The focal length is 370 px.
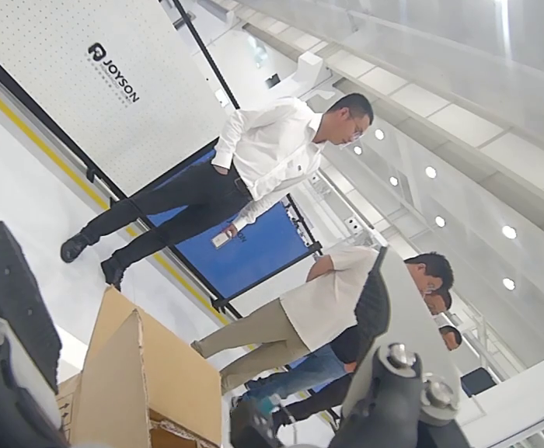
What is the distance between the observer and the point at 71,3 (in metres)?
1.904

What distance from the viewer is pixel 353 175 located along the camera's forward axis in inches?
273.25

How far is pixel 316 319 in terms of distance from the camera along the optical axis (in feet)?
7.203

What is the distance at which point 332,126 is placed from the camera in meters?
2.144

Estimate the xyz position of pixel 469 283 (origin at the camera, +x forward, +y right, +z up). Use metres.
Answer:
(6.663, 3.164, -0.984)

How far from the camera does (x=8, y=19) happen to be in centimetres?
184.0

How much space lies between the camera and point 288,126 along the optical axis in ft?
6.704

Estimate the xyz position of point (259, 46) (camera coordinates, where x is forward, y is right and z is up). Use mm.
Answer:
(6180, -196, 2915)

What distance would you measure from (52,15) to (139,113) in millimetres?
750

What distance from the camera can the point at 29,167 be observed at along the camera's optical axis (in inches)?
73.98

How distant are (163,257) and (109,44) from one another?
5.319ft

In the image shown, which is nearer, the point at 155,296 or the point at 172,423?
the point at 172,423

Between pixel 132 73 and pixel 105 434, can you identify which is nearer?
pixel 105 434

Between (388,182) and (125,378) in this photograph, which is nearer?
(125,378)

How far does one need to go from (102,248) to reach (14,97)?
45.74 inches

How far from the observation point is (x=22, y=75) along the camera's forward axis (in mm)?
2012

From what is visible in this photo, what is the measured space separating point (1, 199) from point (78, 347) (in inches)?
52.51
